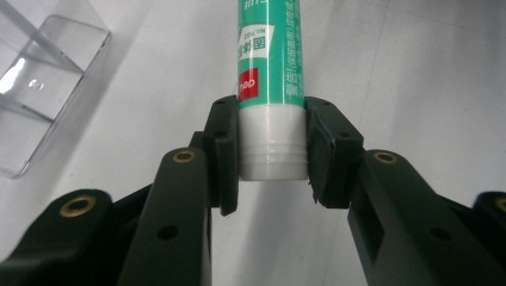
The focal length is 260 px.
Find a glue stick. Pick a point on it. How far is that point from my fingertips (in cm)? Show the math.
Where the fingertips would meet: pixel (264, 131), depth ≈ 10.8 cm
Glue stick: pixel (272, 156), depth ≈ 8.1 cm
Ahead = object depth − fingertip depth = 8.1 − 10.8 = -2.7 cm
Right of the fingertips ≈ 0.1 cm
Down from the fingertips ≈ 0.9 cm
Total distance = √(ahead² + right² + down²) = √((-2.7)² + 0.1² + 0.9²) = 2.8 cm
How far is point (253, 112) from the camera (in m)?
0.08
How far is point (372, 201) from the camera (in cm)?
6.3
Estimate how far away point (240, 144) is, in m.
0.09
